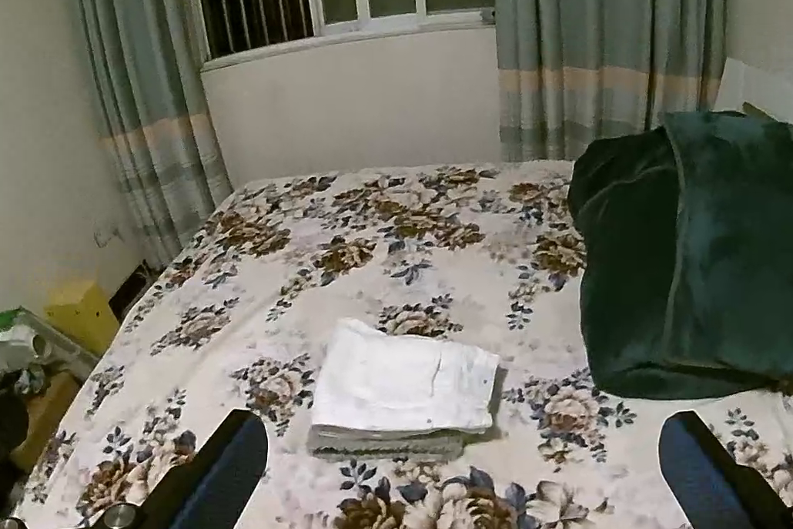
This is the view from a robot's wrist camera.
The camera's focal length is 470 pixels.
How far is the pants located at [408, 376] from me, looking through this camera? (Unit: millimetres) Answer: roughly 752 mm
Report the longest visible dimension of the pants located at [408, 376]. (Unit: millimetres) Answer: roughly 297 mm
